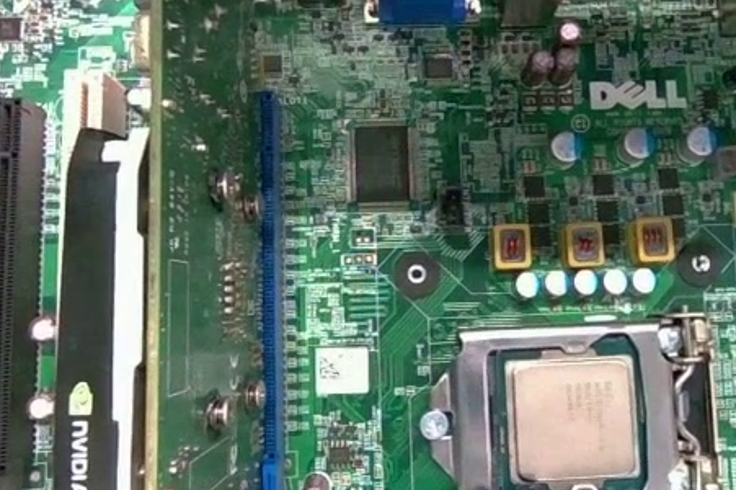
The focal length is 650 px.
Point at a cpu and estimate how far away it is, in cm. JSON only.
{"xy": [571, 423], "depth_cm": 16.0}
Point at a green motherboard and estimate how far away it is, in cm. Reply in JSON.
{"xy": [461, 79], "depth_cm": 17.4}
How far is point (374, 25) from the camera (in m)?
0.174
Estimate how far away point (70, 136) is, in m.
0.154
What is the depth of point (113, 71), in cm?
16.9
